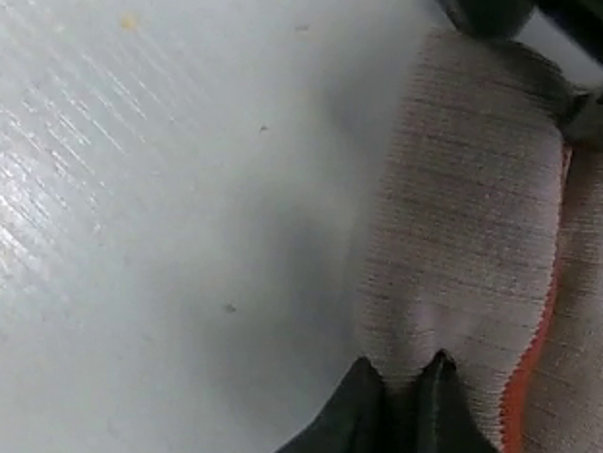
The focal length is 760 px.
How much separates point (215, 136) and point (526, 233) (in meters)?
0.060

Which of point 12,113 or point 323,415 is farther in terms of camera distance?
point 12,113

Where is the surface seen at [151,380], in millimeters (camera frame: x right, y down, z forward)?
(-28, 29, 149)

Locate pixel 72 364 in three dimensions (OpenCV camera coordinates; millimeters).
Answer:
(-42, 26, 147)

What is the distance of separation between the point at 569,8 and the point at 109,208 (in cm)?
10.1

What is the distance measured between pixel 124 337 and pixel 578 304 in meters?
0.088

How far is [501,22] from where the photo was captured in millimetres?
131

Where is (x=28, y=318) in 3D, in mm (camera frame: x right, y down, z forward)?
(-48, 17, 145)

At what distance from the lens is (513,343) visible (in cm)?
13.3

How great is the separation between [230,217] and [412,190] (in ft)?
0.117

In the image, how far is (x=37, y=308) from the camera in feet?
0.477

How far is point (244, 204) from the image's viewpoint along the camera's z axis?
0.148 metres

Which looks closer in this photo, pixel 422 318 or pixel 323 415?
pixel 323 415

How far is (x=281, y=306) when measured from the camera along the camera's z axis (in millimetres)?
151

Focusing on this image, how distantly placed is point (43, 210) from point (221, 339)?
0.039 meters

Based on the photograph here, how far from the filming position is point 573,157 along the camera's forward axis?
0.144m

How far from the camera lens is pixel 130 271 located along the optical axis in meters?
0.147

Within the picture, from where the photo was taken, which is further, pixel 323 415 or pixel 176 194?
pixel 176 194

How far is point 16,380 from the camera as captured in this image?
14.6cm

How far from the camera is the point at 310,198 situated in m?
0.150
